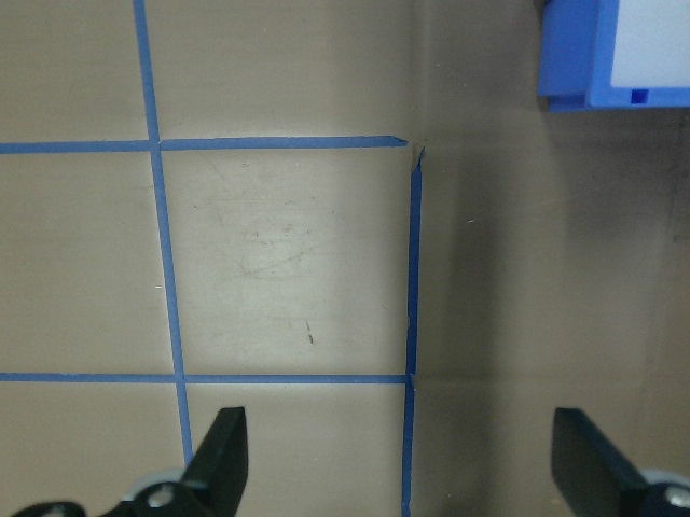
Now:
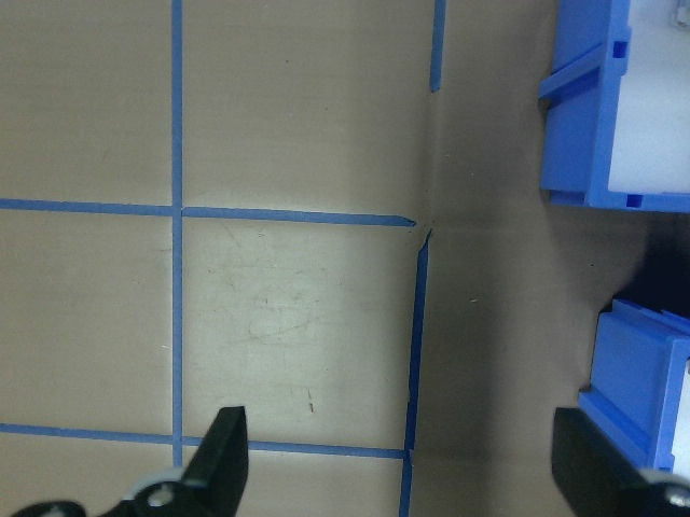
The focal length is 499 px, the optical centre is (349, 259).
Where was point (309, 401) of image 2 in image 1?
[309, 332]
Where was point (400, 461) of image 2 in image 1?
[402, 386]
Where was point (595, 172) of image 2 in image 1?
[597, 66]
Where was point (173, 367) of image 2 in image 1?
[167, 308]
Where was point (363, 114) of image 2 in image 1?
[344, 25]
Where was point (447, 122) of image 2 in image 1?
[436, 27]
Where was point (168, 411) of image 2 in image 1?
[168, 351]
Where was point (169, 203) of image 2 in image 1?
[145, 137]
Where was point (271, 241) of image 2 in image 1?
[256, 171]
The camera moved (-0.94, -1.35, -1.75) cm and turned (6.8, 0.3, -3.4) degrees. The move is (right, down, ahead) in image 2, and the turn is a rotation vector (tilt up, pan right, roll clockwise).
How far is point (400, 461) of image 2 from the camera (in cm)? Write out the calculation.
Same point in image 1: (402, 386)
Lens distortion: small
Without the rotation = (402, 386) rotated by (-6.8, -0.3, 3.4) degrees = (392, 454)
Parallax in x = 392 - 400 = -8 px, too small to triangulate
Depth ≈ 50.9 cm
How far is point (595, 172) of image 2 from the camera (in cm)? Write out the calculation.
Same point in image 1: (597, 66)
Lens distortion: small
Without the rotation = (597, 66) rotated by (-6.8, -0.3, 3.4) degrees = (594, 146)
Parallax in y = 146 - 172 = -26 px
Pixels from centre = 146 - 259 = -113 px
Depth = (focal length · move down - pixels from centre · move ahead) / parallax = (499 · (-1.35) - (-113) · (-1.75)) / (-26) = (-673.65 - 197.75) / (-26) = -871.4 / (-26) = 33.5 cm
